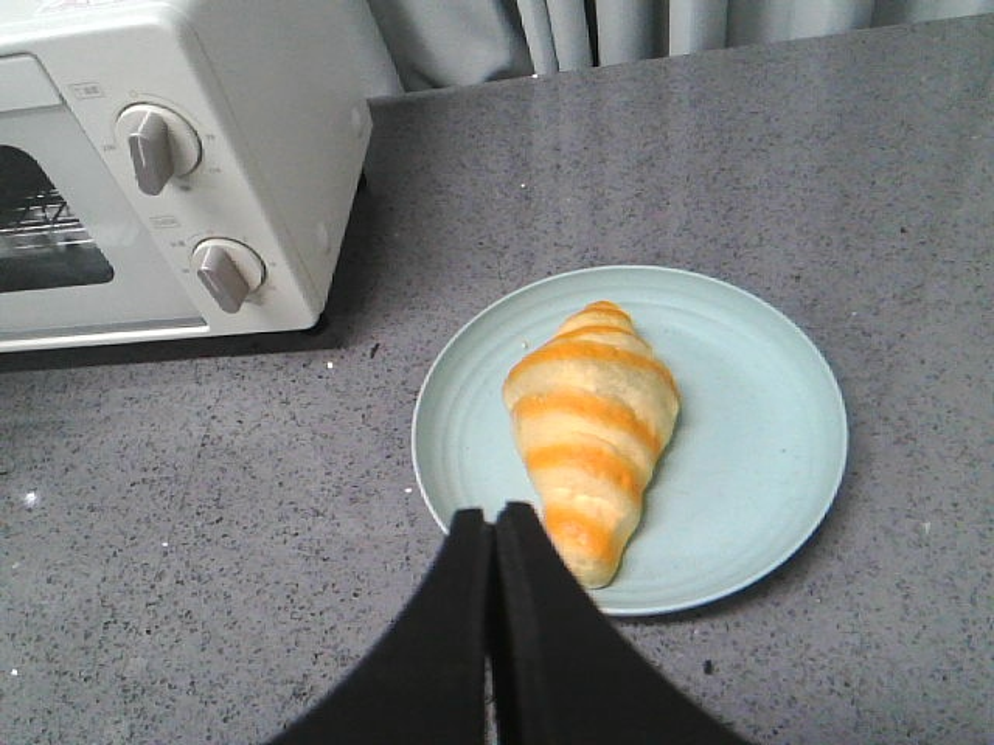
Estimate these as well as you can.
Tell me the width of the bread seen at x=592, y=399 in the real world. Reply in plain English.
0.073 m or so.
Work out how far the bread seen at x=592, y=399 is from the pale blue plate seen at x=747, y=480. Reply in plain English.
Around 0.082 m, point to point.
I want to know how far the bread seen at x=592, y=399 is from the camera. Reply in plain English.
It's about 0.337 m away.
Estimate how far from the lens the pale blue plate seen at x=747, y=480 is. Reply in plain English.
Somewhere near 0.348 m.
